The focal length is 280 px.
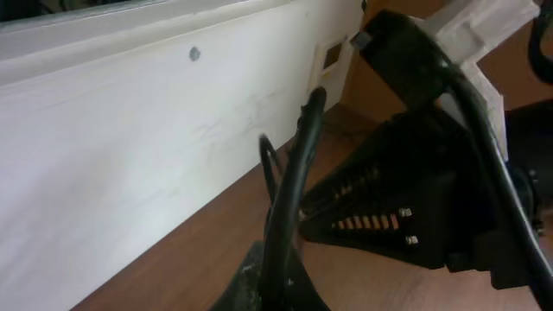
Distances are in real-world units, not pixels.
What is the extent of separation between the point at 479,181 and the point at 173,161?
1.378 feet

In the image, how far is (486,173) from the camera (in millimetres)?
113

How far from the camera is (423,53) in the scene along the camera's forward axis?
115 millimetres

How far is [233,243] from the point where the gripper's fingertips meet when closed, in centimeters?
47.7

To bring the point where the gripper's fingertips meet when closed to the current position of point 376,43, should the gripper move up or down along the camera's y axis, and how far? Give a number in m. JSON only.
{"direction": "up", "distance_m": 0.083}

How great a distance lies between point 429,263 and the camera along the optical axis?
5.94 inches

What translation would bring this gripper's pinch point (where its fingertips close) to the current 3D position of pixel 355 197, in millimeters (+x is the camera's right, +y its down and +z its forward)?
(44, -11, 57)

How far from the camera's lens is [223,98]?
0.47 metres

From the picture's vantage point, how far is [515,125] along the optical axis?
0.454 ft

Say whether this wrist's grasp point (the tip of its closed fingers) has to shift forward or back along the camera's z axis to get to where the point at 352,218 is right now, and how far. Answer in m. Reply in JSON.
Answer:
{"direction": "forward", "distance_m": 0.065}

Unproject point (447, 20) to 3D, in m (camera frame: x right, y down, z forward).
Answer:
(0.070, -0.056, 0.114)

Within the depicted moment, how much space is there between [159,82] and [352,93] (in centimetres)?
70.2

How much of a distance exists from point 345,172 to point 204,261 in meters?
0.43

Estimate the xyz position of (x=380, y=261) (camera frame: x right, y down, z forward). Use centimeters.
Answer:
(20.3, 20.6, 54.8)

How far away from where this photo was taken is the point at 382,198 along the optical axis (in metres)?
0.14

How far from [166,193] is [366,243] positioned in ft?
1.32

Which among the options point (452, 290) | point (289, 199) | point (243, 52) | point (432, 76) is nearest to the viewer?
point (289, 199)

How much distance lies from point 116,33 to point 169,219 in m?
0.34

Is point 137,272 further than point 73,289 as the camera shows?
Yes

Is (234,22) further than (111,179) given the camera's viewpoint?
Yes

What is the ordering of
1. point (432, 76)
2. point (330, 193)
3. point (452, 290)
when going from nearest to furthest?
point (432, 76), point (330, 193), point (452, 290)

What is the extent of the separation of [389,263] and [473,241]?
18.17 inches

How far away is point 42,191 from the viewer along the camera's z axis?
0.31m

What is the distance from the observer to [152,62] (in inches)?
13.22

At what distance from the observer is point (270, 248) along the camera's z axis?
73 mm

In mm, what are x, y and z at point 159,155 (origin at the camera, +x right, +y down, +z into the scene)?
(-178, 0, 424)
